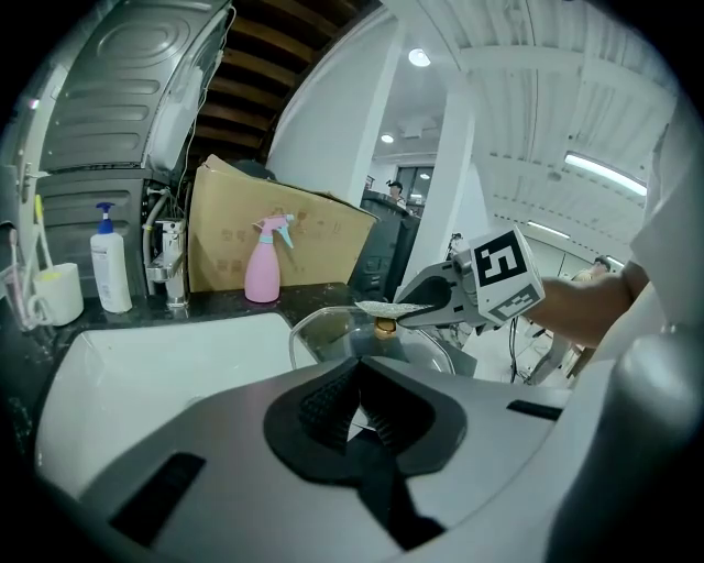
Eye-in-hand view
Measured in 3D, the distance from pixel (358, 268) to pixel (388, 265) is 0.37 meters.
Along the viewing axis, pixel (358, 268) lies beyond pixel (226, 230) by 0.83 meters.
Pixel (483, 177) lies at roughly 2.48 meters from the camera.
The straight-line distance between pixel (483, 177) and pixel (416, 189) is 3.51 meters.
